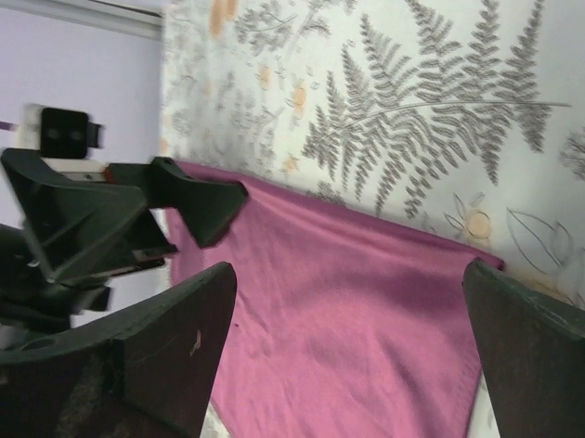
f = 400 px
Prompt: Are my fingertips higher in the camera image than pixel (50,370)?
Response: yep

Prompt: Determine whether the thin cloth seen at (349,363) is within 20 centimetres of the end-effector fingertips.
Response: yep

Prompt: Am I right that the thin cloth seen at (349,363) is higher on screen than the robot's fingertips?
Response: nope

